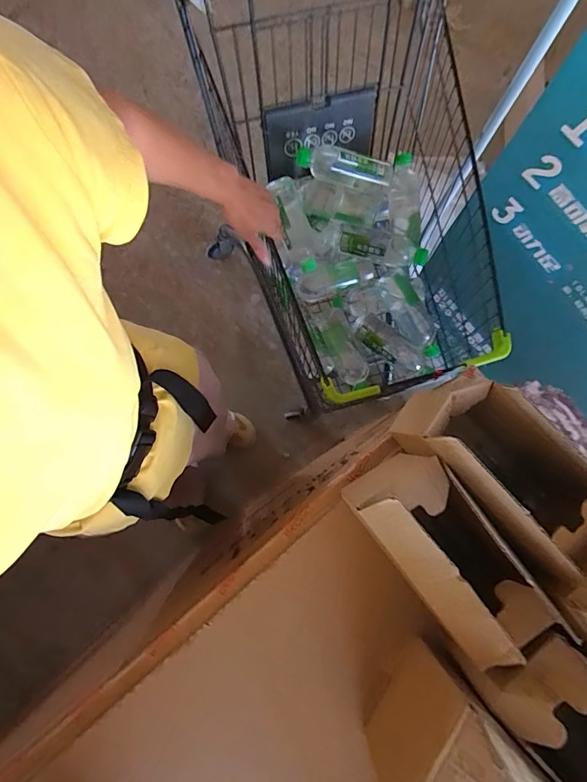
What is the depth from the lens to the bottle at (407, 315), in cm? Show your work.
Edge pixels: (387, 277), (431, 356)
Physical span across the line of sight ~ 18.2 cm
Span in pixels = sqrt((431 - 387)**2 + (356 - 277)**2) = 90 px
Focal length ~ 430 px
Depth = focal length * physical span / span in pixels = 430 * 18.2 / 90 = 87.0 cm
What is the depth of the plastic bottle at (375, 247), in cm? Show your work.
Edge pixels: (323, 237), (427, 255)
Physical span across the line of sight ~ 20.9 cm
Span in pixels = sqrt((427 - 323)**2 + (255 - 237)**2) = 106 px
Depth = focal length * physical span / span in pixels = 430 * 20.9 / 106 = 84.8 cm
